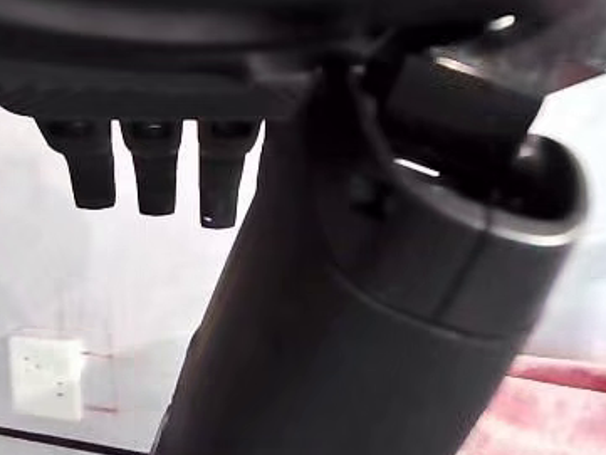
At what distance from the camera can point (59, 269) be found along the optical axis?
1.804 ft

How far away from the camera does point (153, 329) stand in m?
0.54

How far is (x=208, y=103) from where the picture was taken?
6.2 centimetres

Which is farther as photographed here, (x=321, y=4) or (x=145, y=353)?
(x=145, y=353)

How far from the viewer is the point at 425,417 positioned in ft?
0.21

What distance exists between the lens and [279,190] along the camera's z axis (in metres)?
0.06

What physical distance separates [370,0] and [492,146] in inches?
0.78

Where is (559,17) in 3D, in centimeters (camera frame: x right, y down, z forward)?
(2.4, -2.0, 5.3)

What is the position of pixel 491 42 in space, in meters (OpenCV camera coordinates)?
(0.018, -0.018, 0.052)

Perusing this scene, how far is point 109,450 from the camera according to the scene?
1.900ft

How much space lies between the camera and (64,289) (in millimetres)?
554

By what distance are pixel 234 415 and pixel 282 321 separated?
1.6cm

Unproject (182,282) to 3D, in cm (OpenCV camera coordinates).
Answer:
(-12.6, 5.8, 51.7)

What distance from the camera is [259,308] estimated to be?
64 mm

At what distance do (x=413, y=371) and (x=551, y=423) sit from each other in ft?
1.24

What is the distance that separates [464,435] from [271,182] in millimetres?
40

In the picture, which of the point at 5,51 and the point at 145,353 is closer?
the point at 5,51

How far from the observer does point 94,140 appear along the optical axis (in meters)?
0.12

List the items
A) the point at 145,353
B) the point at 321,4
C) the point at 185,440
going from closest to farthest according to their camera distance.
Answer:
the point at 321,4 → the point at 185,440 → the point at 145,353

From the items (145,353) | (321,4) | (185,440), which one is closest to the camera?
(321,4)

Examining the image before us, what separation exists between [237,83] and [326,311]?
28 mm

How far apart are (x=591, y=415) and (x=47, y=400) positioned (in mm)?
552

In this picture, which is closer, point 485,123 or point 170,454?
point 485,123
